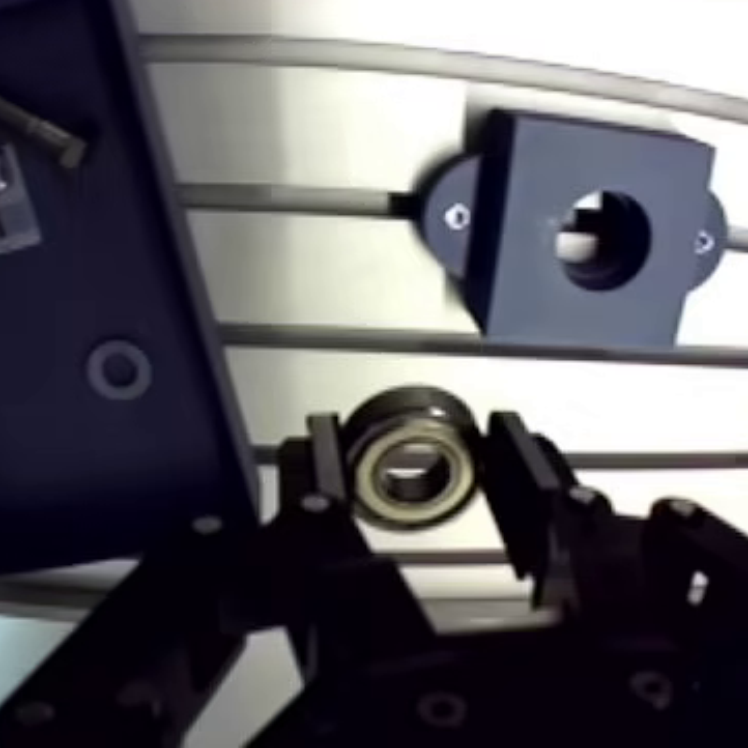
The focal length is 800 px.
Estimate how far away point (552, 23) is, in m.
0.24
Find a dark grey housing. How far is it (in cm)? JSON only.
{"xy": [587, 239], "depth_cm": 26.7}
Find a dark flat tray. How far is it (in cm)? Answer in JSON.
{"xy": [3, 280], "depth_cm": 26.8}
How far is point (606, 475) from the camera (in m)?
0.32
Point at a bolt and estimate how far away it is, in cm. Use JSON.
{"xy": [23, 123], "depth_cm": 23.4}
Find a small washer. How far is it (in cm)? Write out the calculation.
Location: (119, 369)
Opposite edges: (95, 347), (142, 394)
Span in the image = √((142 - 95)² + (394 - 347)²) = 66 px
Physical span ≈ 2.4 cm
Depth = focal length · physical span / span in the image = 800 · 2.4 / 66 = 29.1 cm
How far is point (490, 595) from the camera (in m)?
0.34
